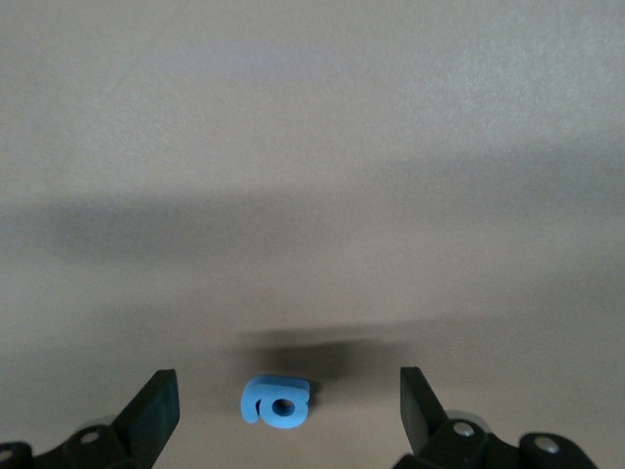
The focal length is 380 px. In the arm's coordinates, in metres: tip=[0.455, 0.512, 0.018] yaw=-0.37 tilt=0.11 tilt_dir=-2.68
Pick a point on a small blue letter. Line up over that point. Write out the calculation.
Small blue letter: pixel (278, 398)
Spot straight below the gripper: (295, 350)
Gap right in the image ≈ -0.008 m
Gap up in the image ≈ -0.021 m
Image right, in the arm's axes = (cos(yaw), sin(yaw)) = (cos(-0.37), sin(-0.37)) = (0.932, -0.362)
Image up, in the arm's axes = (-sin(yaw), cos(yaw)) = (0.362, 0.932)
Move = gap right × image right + gap up × image up = -0.008 × (0.932, -0.362) + (-0.021) × (0.362, 0.932) = (-0.015, -0.017) m
New position = tip + move = (0.455, 0.512) + (-0.015, -0.017) = (0.440, 0.495) m
Length of the move = √((-0.015)² + (-0.017)²) = 0.023 m
Already lined up (within 0.02 m)? 0.023 ≥ 0.02, so no
